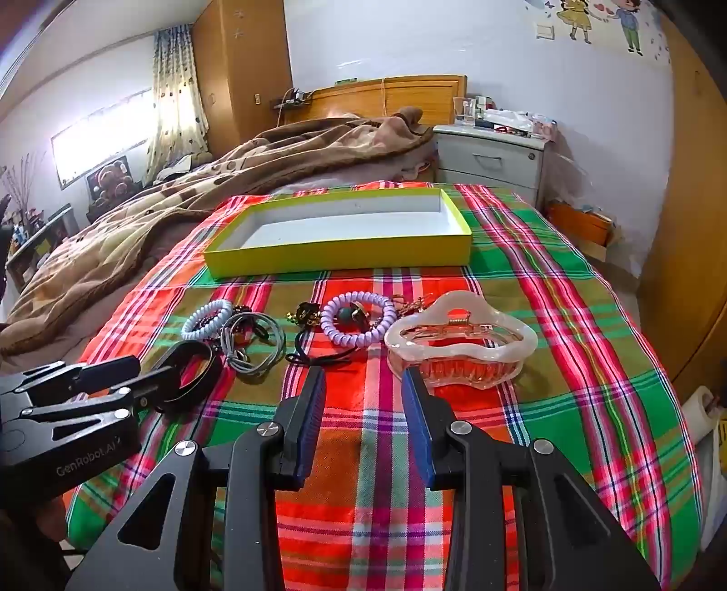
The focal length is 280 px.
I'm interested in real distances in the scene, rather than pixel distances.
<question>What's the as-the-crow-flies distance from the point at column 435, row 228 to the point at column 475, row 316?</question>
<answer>About 189 mm.</answer>
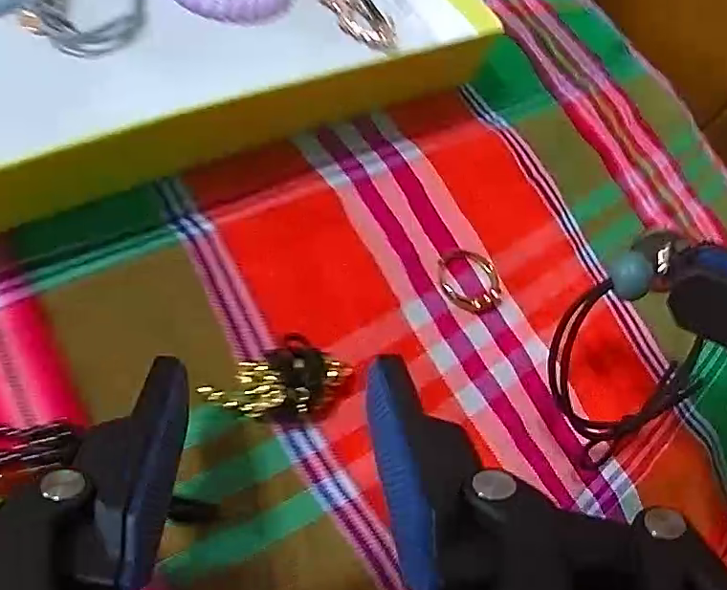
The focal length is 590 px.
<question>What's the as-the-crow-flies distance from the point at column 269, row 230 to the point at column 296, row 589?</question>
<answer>About 100 mm.</answer>
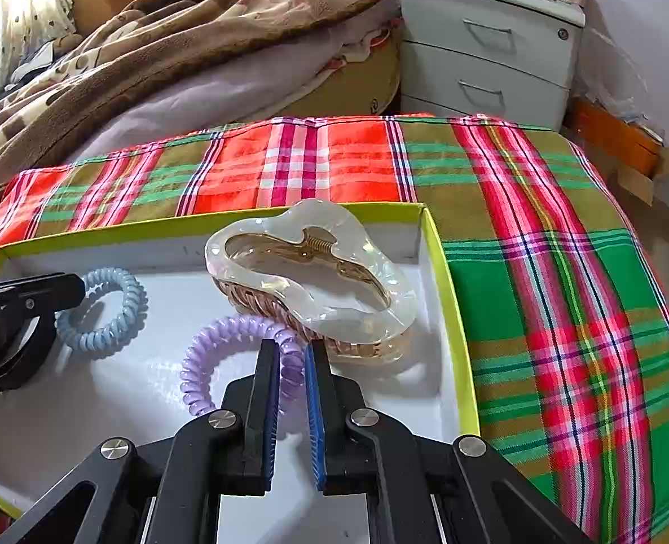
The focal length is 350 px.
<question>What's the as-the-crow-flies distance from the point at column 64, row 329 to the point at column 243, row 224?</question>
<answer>About 120 mm.</answer>
